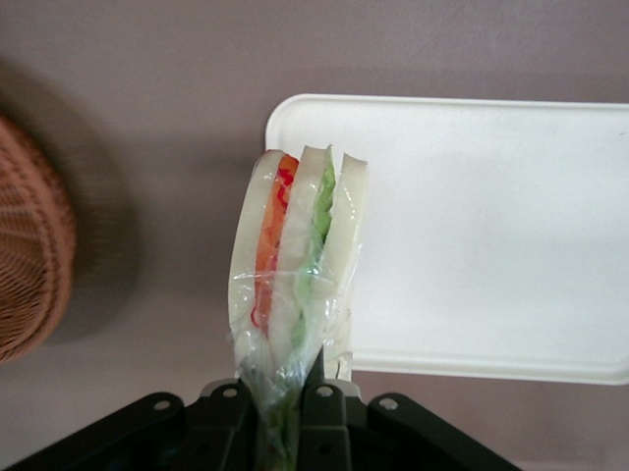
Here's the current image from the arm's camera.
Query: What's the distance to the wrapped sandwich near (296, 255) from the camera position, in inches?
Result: 5.5 in.
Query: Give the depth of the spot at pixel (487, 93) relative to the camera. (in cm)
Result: 29.9 cm.
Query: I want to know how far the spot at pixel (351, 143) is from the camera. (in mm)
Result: 319 mm.
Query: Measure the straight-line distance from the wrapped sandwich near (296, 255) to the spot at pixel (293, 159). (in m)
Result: 0.054 m.
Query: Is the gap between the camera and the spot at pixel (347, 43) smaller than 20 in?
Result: Yep.
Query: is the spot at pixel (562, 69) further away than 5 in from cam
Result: Yep.
